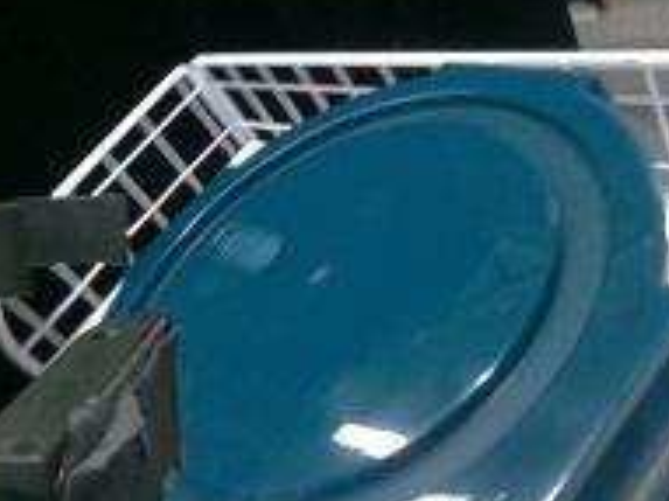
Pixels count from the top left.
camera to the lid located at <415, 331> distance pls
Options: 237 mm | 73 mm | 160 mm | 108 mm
160 mm
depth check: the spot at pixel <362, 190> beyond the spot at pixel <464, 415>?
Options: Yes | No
Yes
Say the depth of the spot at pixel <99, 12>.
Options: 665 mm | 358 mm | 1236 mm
1236 mm
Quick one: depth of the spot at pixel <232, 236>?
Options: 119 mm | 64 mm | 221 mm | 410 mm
221 mm
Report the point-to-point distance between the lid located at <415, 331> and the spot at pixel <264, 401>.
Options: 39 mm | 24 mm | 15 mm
39 mm
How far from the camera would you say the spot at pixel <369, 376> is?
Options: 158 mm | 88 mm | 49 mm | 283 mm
158 mm
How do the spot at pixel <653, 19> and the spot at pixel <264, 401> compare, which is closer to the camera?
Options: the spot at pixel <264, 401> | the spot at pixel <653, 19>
the spot at pixel <264, 401>
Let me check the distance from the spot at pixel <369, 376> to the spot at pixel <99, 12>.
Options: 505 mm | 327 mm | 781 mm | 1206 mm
1206 mm
